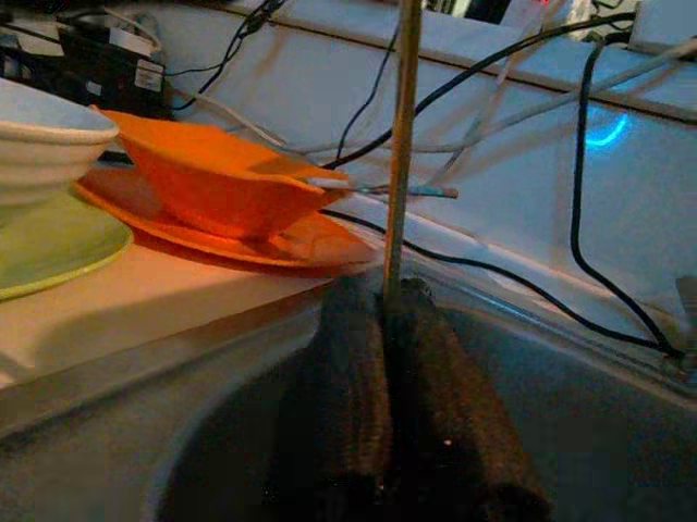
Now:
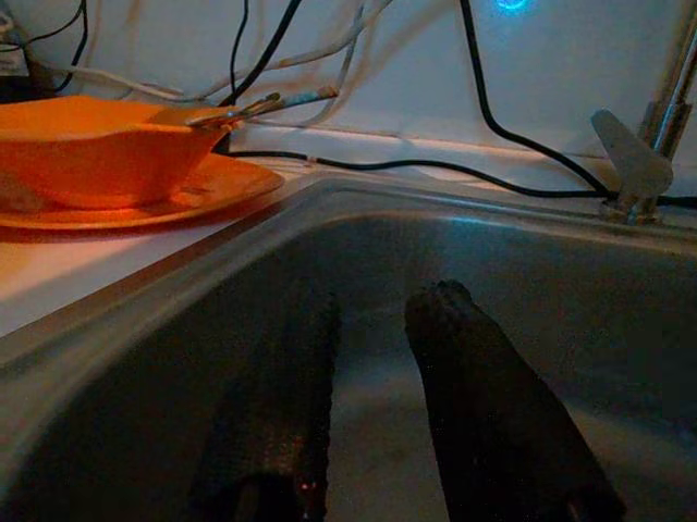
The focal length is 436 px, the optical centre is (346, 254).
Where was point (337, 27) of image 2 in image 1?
[447, 128]
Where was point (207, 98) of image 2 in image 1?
[310, 154]
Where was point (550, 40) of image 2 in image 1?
[643, 194]
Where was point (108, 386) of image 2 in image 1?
[223, 414]
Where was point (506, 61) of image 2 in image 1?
[597, 201]
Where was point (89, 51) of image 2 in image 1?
[215, 85]
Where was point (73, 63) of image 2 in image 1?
[200, 92]
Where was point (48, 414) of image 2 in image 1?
[185, 429]
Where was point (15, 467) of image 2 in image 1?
[164, 472]
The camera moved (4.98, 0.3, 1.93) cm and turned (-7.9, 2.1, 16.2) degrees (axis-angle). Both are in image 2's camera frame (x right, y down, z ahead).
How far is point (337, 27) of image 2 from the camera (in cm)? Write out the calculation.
Same point in image 1: (447, 128)
Lens distortion: small
Without the rotation = (447, 128) rotated by (7.9, -2.1, -16.2) degrees = (386, 39)
Disparity in x = 386 − 337 = 49 px
Pixels from centre = 386 − 346 = 40 px
Depth = (focal length × move right − pixels from centre × move ahead) / disparity = (436 × 4.98 − 40 × 1.93) / 49 = (2171.28 − 77.2) / 49 = 2094.08 / 49 = 42.7 cm
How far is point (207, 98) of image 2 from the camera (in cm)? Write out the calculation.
Same point in image 1: (310, 154)
Lens distortion: small
Without the rotation = (310, 154) rotated by (7.9, -2.1, -16.2) degrees = (256, 106)
Disparity in x = 256 − 207 = 49 px
Pixels from centre = 256 − 346 = -90 px
Depth = (focal length × move right − pixels from centre × move ahead) / disparity = (436 × 4.98 − (-90) × 1.93) / 49 = (2171.28 − (-173.7)) / 49 = 2344.98 / 49 = 47.9 cm
